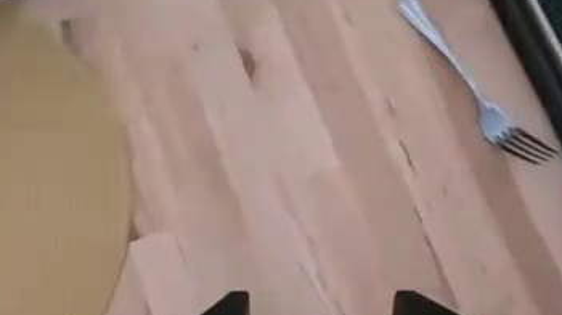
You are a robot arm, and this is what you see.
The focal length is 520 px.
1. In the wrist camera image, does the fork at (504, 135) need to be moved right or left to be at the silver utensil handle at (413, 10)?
Left.
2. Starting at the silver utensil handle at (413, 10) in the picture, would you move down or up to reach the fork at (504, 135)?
Down.
